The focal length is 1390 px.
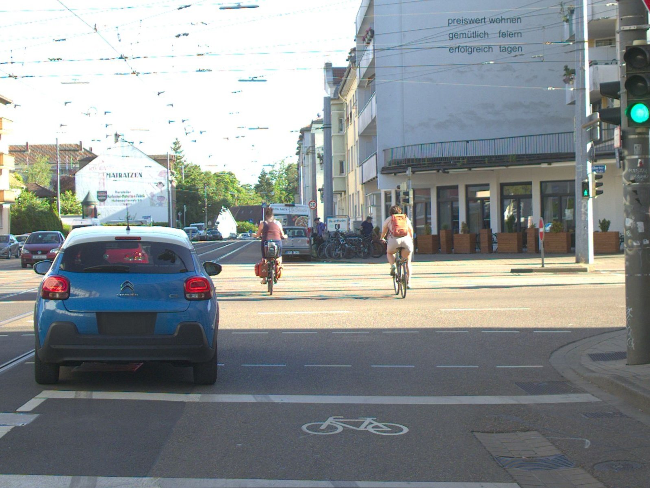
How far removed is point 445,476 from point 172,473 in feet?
5.68

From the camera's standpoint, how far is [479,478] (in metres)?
8.81

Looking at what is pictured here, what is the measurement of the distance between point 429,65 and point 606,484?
56638mm

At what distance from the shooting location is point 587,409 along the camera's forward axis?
11.8 meters

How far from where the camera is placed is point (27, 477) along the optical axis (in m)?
8.49

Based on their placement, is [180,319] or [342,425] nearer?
[342,425]

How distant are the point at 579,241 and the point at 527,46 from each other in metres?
13.3

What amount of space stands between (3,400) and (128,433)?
2084 millimetres

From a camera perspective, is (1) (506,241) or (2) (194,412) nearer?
(2) (194,412)

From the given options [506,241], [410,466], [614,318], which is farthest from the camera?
[506,241]

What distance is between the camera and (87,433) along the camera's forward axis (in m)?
10.1

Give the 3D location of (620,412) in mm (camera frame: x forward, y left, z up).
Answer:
(11654, -2461, -1395)

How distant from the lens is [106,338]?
1216 cm

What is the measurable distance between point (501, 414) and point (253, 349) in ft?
19.0

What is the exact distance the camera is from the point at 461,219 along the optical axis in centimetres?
6382

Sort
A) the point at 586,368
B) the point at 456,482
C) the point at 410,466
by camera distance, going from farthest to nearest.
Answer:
the point at 586,368
the point at 410,466
the point at 456,482

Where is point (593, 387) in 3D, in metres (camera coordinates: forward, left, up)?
(13.21, -2.54, -1.34)

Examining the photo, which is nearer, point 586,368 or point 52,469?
point 52,469

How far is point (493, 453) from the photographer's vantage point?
975 cm

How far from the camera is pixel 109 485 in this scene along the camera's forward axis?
27.1ft

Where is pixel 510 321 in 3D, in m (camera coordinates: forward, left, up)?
(20.76, -2.75, -1.15)

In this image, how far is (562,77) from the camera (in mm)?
64723

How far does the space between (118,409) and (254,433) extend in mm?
1697
